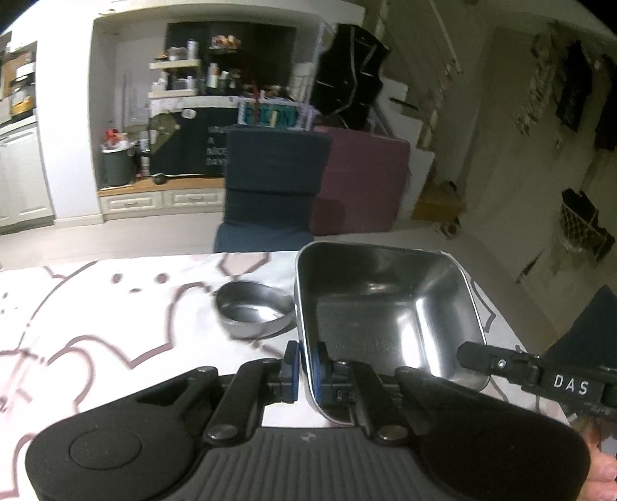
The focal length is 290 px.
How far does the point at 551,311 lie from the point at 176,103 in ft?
10.473

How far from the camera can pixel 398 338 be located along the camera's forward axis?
19.3 cm

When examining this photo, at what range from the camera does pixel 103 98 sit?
132.1 centimetres

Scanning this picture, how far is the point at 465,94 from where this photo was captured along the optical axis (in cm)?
205.9

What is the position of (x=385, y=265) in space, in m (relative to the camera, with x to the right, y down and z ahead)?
(0.050, -0.011, 0.185)

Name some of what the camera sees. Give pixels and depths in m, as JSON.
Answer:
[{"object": "round steel bowl", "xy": [253, 308], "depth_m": 0.431}, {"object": "navy chair", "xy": [270, 185], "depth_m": 1.083}, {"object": "tabletop", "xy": [96, 328], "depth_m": 0.349}]

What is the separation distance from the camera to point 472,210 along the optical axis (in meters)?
2.610

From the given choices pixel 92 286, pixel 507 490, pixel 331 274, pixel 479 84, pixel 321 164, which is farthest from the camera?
pixel 479 84

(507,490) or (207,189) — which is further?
(207,189)

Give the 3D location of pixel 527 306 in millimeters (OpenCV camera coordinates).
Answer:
(1854, 209, 1918)

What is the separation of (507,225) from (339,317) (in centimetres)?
276.8

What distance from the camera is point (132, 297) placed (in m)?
0.407

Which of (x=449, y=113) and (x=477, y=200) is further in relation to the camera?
(x=477, y=200)

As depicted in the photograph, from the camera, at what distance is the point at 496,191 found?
2.257m

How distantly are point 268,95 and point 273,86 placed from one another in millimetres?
232

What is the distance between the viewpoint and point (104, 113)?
54.96 inches

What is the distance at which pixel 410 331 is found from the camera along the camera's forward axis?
196 mm

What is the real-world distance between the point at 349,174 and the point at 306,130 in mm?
423
